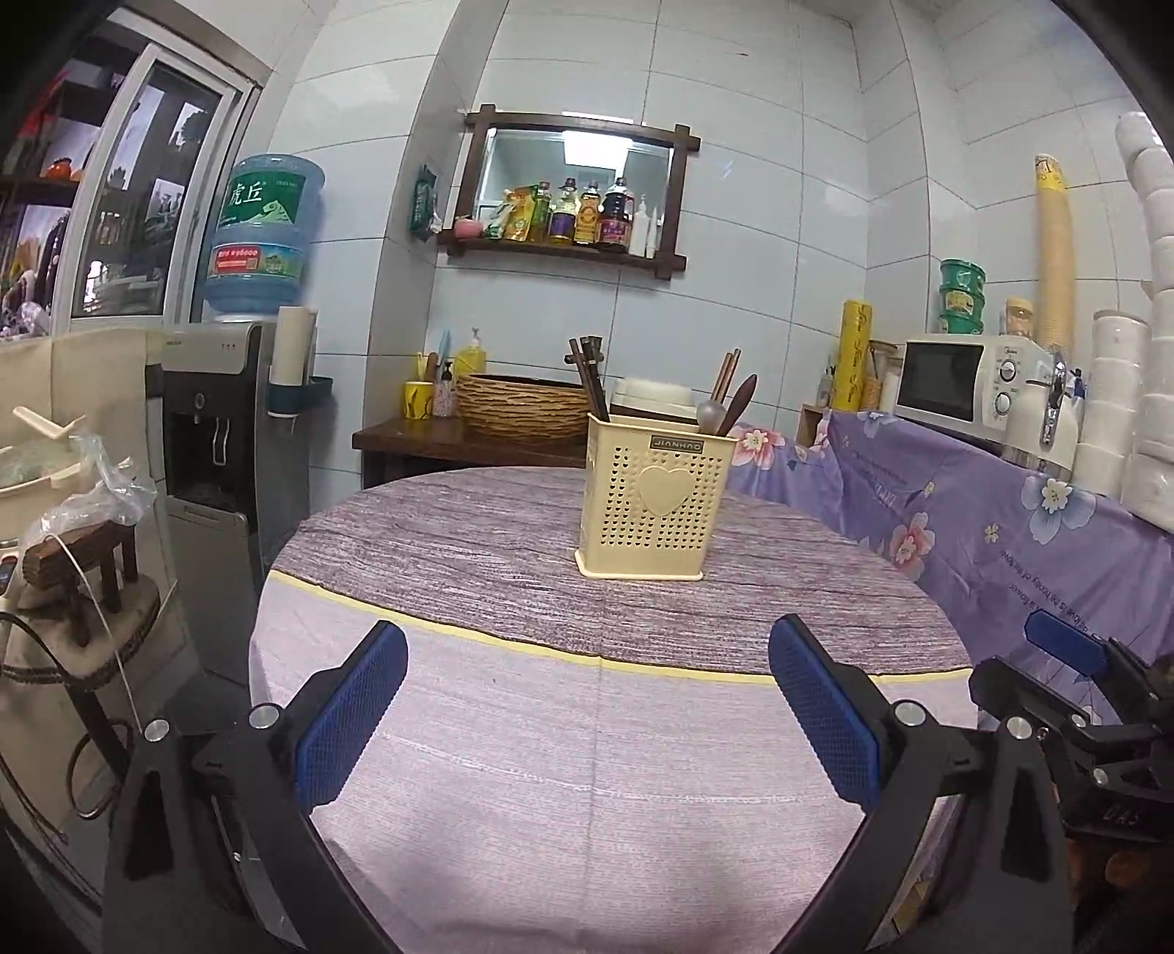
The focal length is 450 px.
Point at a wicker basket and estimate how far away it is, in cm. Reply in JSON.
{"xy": [515, 409], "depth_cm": 98.5}
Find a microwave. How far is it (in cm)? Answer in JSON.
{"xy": [960, 382], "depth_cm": 77.5}
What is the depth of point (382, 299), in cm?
97.7
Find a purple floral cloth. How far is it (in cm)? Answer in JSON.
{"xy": [870, 472], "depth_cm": 100.3}
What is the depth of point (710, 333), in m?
1.36
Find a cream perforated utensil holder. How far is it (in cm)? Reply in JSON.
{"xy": [654, 492], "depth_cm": 42.4}
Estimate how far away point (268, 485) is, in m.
0.84
